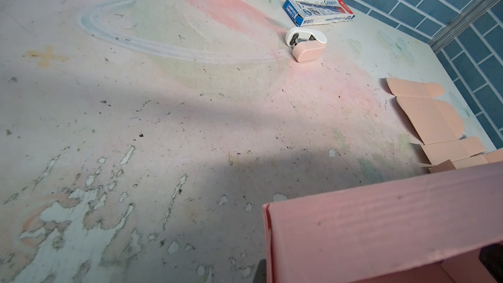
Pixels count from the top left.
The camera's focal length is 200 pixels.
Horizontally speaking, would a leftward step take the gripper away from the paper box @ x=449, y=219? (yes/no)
yes
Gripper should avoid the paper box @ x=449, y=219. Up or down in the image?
down
